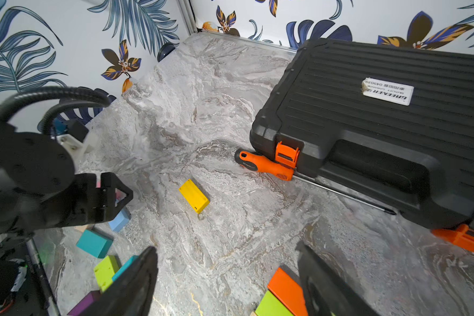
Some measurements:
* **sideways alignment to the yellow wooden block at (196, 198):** Left: 6.0 centimetres
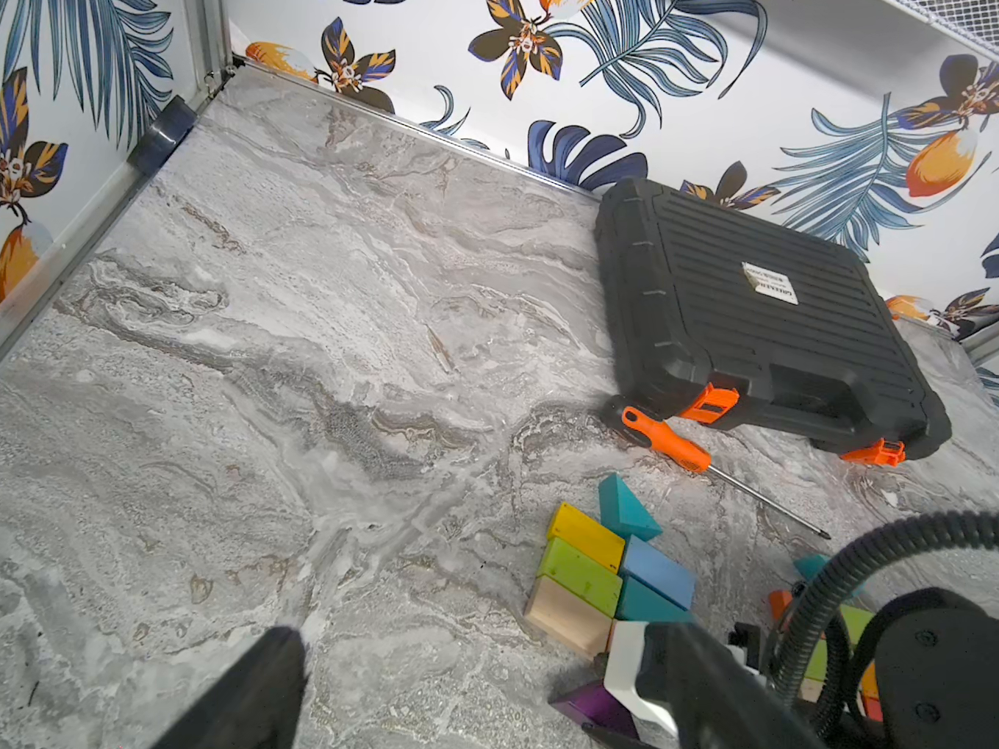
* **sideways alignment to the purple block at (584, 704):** Right: 6.4 centimetres
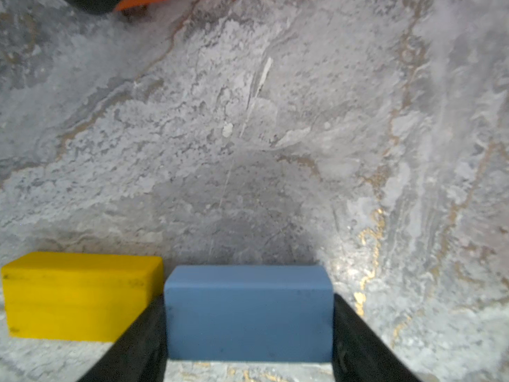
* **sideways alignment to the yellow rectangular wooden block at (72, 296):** Left: 6.9 centimetres
